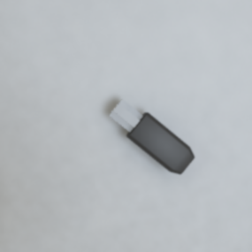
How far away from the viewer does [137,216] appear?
0.846 ft

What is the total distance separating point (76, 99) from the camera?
0.253 meters

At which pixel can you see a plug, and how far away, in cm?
[154, 138], 24.4 cm

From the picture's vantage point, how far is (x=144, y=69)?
0.840ft

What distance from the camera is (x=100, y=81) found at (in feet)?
0.834

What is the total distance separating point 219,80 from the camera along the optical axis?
0.260 m

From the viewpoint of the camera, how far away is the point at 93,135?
255 millimetres

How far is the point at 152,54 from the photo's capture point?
256 millimetres
